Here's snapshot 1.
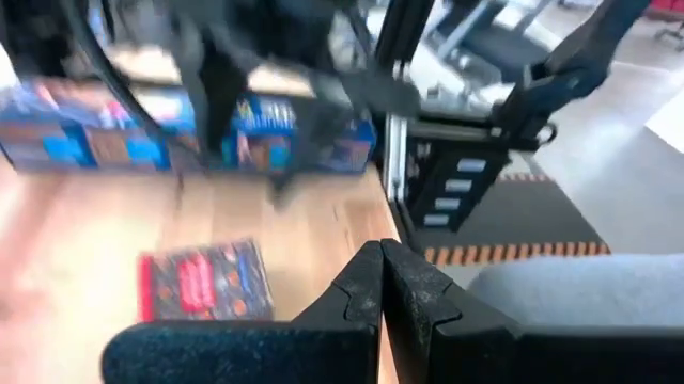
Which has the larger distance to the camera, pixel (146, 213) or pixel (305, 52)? I think pixel (146, 213).
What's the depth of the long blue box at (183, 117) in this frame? Depth: 323 mm.
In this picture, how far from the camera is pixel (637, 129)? The camera is 2780 mm from pixel (637, 129).
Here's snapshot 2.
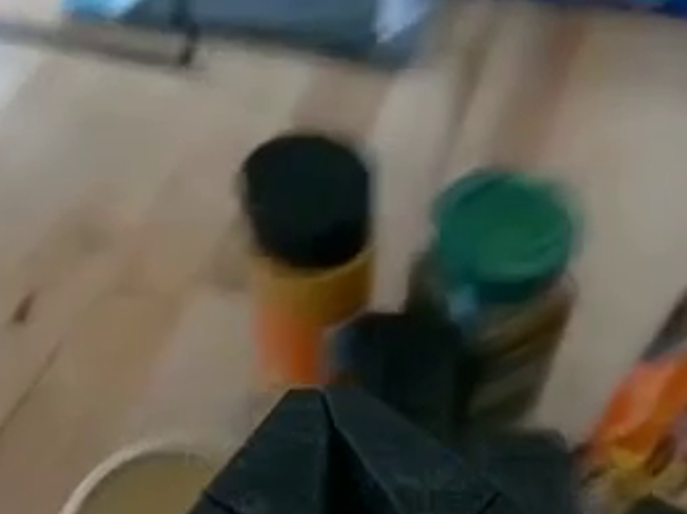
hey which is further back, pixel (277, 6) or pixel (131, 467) That's pixel (277, 6).
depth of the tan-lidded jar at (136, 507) 209 mm from the camera.
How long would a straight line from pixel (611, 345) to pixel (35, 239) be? About 266 mm, straight-line.
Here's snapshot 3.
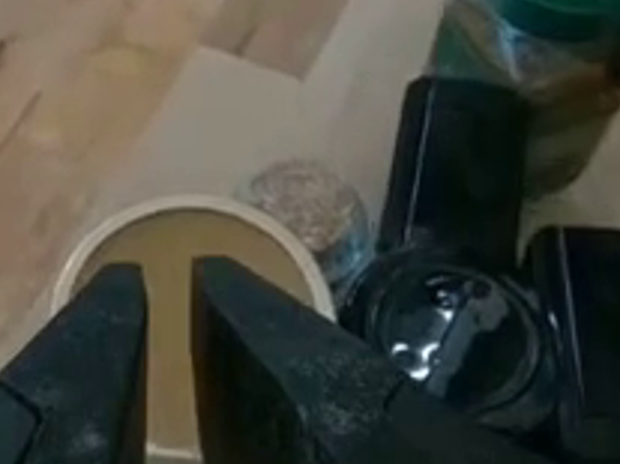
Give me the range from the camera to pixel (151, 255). The camera is 209 mm from pixel (151, 255).
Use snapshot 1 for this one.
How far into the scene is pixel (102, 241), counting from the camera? 282 mm, roughly.
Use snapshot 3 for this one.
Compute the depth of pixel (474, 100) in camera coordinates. Roughly 270 mm from the viewpoint.
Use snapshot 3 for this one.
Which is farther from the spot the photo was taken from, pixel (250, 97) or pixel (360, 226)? Looks like pixel (250, 97).
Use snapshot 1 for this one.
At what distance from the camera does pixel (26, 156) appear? Around 312 mm.
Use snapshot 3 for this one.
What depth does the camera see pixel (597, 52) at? 263 mm, roughly.
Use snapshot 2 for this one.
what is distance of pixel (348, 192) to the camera It's about 277 mm away.
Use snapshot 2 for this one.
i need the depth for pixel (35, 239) It's about 406 mm away.
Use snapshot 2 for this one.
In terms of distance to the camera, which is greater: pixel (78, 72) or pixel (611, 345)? Pixel (78, 72) is further away.
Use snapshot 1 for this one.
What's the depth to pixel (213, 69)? Pixel (213, 69) sits about 209 mm away.
